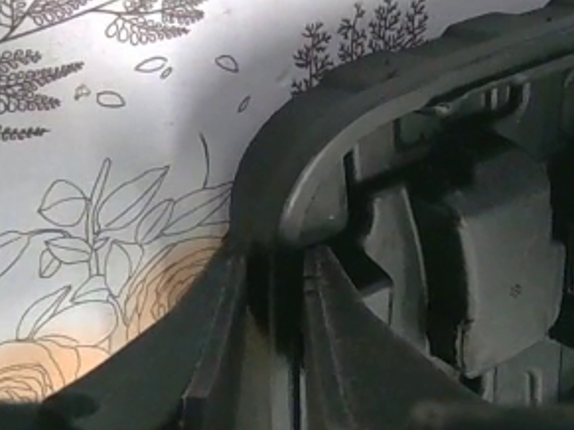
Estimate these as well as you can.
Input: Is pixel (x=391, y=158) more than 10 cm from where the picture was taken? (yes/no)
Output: yes
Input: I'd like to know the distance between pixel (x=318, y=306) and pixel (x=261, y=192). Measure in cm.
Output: 4 cm
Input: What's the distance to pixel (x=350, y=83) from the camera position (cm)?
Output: 15 cm
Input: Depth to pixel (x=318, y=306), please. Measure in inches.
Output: 4 in
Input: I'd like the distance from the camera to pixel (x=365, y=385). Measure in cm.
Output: 8 cm
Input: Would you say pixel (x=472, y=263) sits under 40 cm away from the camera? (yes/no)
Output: yes
